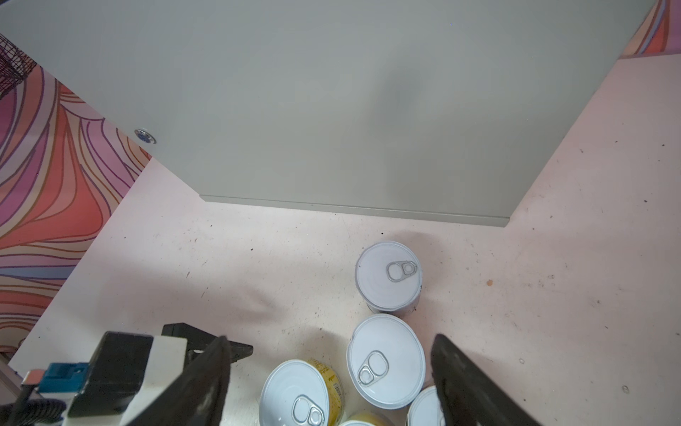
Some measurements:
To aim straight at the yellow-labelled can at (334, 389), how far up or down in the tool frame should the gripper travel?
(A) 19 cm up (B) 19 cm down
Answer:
(B) 19 cm down
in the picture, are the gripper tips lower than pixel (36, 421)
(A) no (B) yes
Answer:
(A) no
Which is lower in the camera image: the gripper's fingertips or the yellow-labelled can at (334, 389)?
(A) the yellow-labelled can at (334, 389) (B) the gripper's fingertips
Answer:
(A) the yellow-labelled can at (334, 389)
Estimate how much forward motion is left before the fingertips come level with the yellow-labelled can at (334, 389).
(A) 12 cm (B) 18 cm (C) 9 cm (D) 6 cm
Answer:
(C) 9 cm
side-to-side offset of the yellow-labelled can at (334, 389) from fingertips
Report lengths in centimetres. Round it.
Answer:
1 cm right
